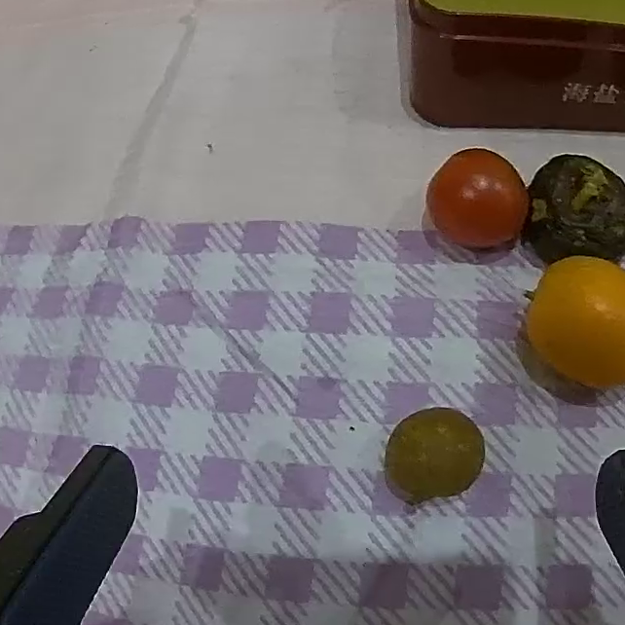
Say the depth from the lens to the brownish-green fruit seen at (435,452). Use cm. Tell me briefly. Roughly 14.7 centimetres from the viewpoint.
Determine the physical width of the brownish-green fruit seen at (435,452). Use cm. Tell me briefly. 2.6 centimetres wide.
